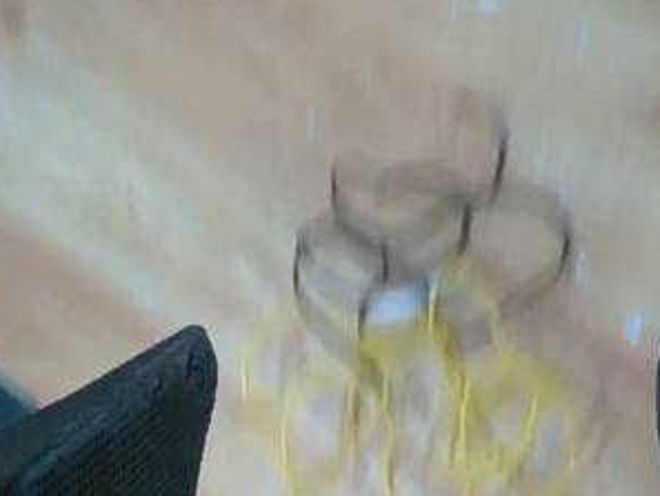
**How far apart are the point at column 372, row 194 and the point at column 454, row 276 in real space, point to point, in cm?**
4.2 centimeters.

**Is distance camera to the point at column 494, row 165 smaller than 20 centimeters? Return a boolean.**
False

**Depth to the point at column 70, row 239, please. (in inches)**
14.8 inches.

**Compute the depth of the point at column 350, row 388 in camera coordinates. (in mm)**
323 millimeters.

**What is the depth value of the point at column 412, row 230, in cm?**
32.4 centimeters.

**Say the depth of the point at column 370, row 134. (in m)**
0.336 meters.

